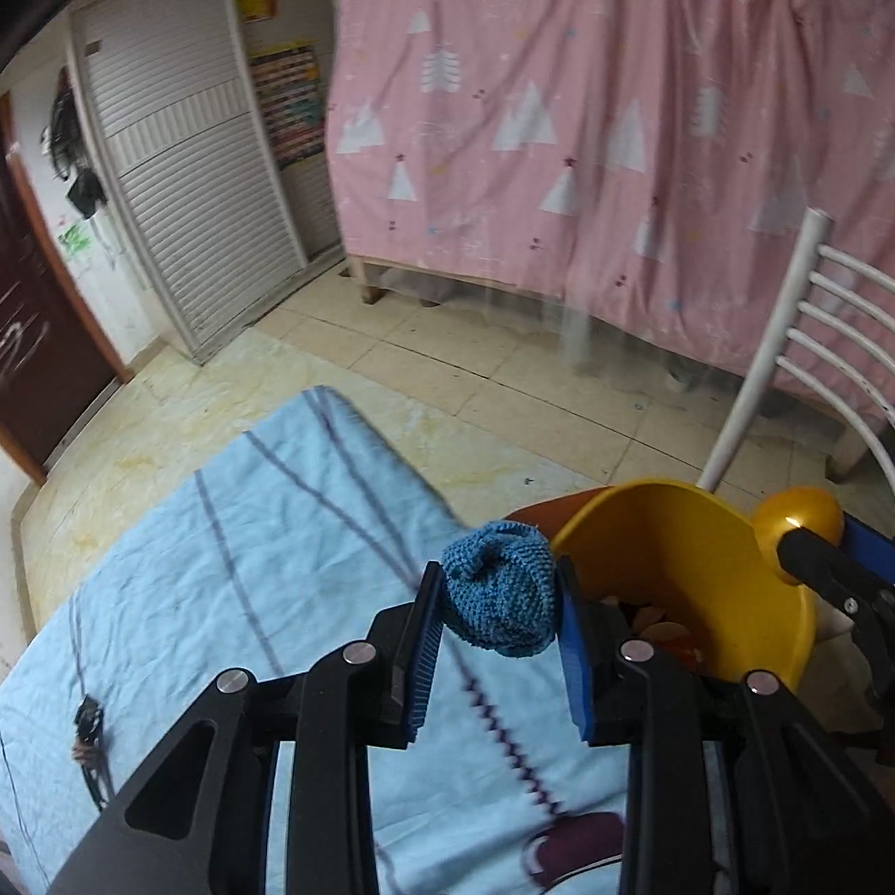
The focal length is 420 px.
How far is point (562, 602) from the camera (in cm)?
10.4
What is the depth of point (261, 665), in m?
0.168
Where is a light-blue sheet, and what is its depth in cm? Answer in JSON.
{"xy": [251, 570], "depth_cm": 19.6}
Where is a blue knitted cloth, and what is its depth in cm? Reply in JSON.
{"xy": [500, 570], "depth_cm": 10.5}
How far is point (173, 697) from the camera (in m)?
0.153
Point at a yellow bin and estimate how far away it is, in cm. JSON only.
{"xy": [653, 542], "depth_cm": 39.1}
